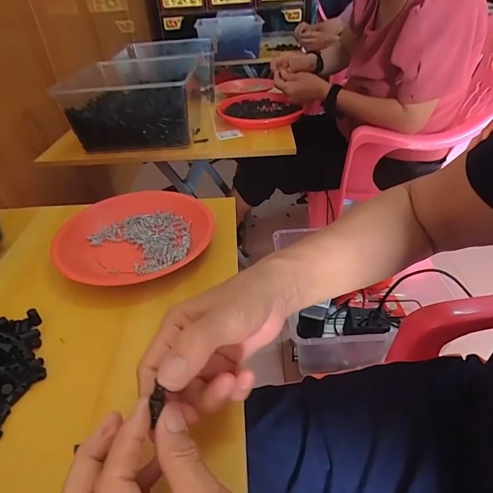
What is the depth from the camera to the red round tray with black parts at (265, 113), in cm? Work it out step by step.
Edges: (218, 114), (303, 107)
True span across the view ≈ 23.6 cm
Span in the image = √((303 - 218)² + (114 - 107)²) = 85 px
Focal length ≈ 350 px
Depth = focal length × true span / span in the image = 350 × 23.6 / 85 = 97.2 cm
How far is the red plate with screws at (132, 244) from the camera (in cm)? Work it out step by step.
Edges: (50, 255), (215, 221)
True span across the view ≈ 21.3 cm
Span in the image = √((215 - 50)² + (255 - 221)²) = 168 px
Depth = focal length × true span / span in the image = 350 × 21.3 / 168 = 44.4 cm
